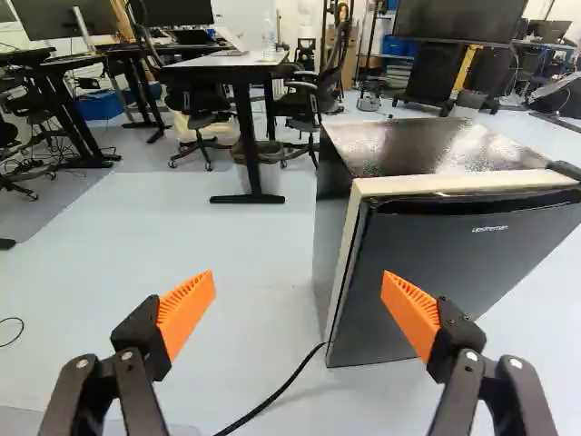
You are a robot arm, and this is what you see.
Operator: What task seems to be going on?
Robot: The gripper seems to be approaching the mini fridge, perhaps to open or close its door.
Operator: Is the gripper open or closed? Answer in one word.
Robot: Open
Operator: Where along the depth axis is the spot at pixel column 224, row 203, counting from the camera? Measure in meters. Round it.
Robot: 1.7 metres
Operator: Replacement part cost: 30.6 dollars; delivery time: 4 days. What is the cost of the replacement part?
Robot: The replacement part costs 30.6 dollars.
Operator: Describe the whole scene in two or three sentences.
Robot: A two-fingered gripper with orange pads is in front of a small dark appliance standing on a pale floor. Behind it is a cluttered office or lab space with desks, rolling chairs and monitors. A black cable runs along the floor near the appliance.
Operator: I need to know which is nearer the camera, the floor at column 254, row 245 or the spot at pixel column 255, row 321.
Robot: the spot at pixel column 255, row 321
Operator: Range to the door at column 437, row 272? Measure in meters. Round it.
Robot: 0.5 metres
